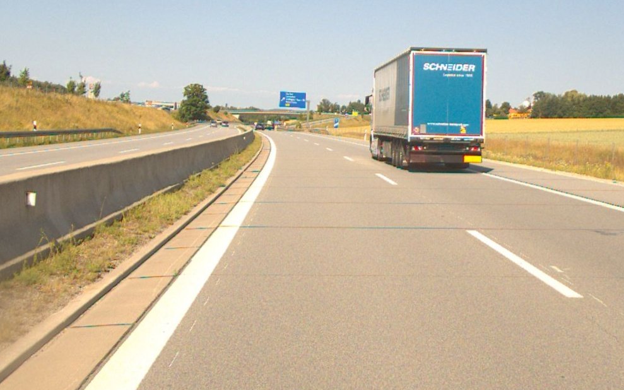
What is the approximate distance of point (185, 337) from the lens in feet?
24.8

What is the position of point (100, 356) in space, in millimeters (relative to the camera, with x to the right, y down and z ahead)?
(-1428, 1030, 6986)

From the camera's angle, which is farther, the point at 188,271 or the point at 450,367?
the point at 188,271

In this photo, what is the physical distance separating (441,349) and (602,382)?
1.21 m

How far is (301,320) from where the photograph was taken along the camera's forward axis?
8.07 meters

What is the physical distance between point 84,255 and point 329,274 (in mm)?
2767

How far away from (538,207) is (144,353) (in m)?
13.4

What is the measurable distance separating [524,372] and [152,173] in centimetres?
1399

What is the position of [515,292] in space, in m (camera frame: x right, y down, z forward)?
(1.88, 0.86, 9.47)

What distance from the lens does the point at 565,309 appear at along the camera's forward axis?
337 inches

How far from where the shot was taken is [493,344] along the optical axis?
7207mm

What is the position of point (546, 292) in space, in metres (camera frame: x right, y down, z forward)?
(2.21, 0.87, 9.63)

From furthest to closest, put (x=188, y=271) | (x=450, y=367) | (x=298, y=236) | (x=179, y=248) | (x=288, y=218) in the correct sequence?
(x=288, y=218)
(x=298, y=236)
(x=179, y=248)
(x=188, y=271)
(x=450, y=367)

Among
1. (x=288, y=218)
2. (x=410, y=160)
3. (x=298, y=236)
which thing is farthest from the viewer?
(x=410, y=160)

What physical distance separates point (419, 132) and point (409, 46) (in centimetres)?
268

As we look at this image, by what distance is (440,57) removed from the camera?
32319 mm

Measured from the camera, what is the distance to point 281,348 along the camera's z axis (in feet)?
23.5

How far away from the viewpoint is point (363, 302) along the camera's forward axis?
8912 millimetres

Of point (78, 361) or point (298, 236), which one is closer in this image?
point (78, 361)

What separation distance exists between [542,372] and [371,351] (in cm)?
120

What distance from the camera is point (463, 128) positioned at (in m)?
32.5

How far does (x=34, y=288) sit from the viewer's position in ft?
30.3

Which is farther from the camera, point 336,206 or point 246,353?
point 336,206
